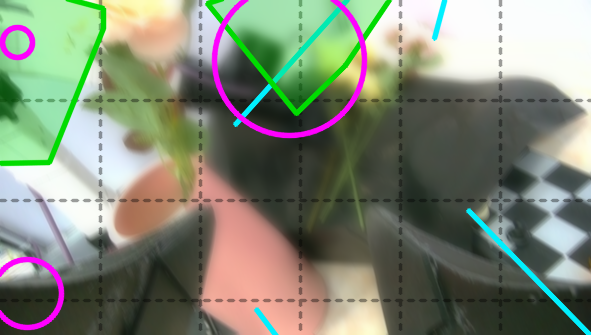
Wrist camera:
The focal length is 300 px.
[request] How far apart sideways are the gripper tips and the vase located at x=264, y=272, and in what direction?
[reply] 2.5 centimetres left
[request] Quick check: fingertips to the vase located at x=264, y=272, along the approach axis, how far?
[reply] about 3.0 centimetres
